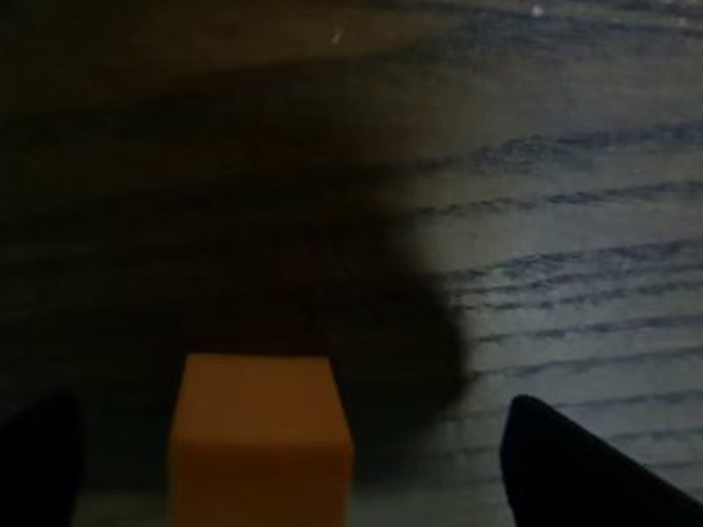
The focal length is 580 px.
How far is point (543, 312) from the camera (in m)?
0.105
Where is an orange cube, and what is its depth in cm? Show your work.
Pixel: (259, 441)
Edges: (169, 446), (353, 446)
Apparent size = 353 − 169 = 184 px
Actual size ≈ 2.4 cm
Depth = focal length × actual size ÷ apparent size = 580 × 2.4 ÷ 184 = 7.6 cm
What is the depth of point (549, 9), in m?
0.095
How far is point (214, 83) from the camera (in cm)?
9.3
